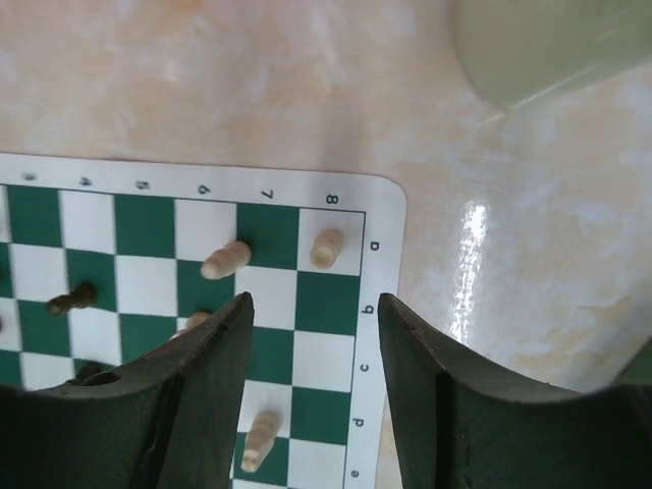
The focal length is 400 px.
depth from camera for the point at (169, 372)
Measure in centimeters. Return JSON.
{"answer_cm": 7.7}
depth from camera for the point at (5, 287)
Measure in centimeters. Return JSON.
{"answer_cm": 25.5}
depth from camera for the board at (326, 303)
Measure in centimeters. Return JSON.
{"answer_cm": 23.3}
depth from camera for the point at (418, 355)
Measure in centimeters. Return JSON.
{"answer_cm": 9.2}
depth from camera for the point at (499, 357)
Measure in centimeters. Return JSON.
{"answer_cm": 23.0}
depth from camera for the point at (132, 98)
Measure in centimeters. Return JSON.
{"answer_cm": 22.4}
